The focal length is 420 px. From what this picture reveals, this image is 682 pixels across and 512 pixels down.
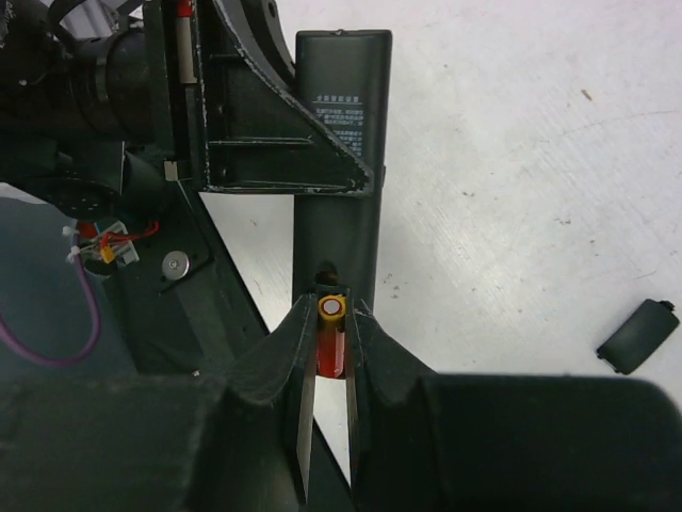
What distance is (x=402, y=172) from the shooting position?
1.251 feet

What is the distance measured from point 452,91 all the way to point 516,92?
0.055m

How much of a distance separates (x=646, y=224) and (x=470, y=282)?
142 mm

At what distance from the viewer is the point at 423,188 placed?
37.4 cm

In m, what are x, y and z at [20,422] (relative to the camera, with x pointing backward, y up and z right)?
(-0.031, -0.013, -0.024)

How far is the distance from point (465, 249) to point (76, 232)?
0.404 m

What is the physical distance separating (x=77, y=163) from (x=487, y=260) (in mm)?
325

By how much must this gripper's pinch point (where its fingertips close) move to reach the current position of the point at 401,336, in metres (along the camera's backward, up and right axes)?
(-0.207, -0.051, 0.056)

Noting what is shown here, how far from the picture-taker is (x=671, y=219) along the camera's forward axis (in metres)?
0.323

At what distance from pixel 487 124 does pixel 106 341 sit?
423 millimetres

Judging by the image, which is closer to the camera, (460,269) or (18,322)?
(460,269)

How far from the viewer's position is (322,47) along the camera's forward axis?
195 mm

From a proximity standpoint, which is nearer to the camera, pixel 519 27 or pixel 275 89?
pixel 275 89

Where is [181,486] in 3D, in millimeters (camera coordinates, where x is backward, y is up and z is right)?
(-30, -17, -12)

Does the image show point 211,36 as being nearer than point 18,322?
Yes

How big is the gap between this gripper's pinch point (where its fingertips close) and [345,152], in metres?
0.083

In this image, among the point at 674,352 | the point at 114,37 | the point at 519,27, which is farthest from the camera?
the point at 519,27

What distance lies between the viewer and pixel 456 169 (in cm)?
37.0

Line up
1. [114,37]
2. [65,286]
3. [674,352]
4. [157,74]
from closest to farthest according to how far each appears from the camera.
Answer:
[157,74] → [114,37] → [674,352] → [65,286]

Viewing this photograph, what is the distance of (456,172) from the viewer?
14.55 inches

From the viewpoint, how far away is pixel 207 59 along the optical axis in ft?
0.617

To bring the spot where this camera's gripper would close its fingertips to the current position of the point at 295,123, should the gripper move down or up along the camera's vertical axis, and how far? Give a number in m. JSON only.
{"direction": "up", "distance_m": 0.081}

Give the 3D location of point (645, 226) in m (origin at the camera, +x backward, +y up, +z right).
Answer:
(-0.326, 0.022, 0.241)

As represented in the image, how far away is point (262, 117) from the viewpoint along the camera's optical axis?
20.2 centimetres

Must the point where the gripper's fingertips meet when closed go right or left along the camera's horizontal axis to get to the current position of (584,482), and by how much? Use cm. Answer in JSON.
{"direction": "right", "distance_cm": 2.0}

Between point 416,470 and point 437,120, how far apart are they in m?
0.378

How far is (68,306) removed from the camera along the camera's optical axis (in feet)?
1.443
